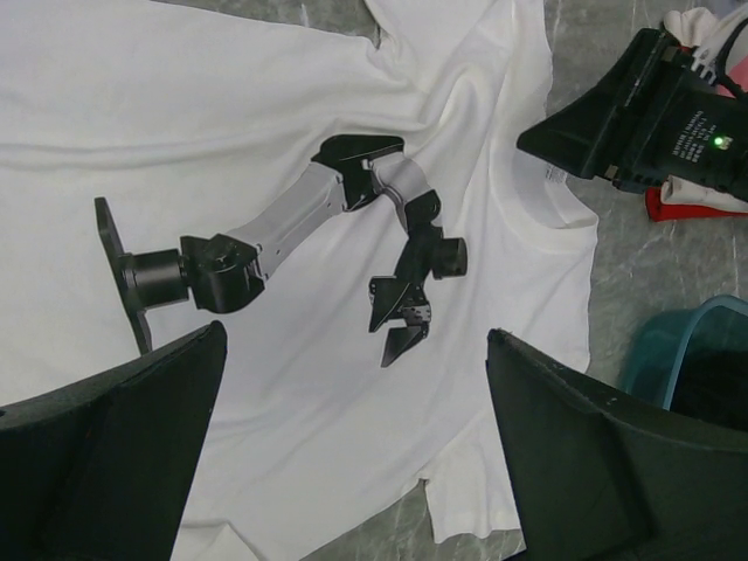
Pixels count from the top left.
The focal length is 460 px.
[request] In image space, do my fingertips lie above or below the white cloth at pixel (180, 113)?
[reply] Below
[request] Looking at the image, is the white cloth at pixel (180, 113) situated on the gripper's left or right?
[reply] Left
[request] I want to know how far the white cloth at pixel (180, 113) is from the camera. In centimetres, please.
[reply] 32.2 centimeters
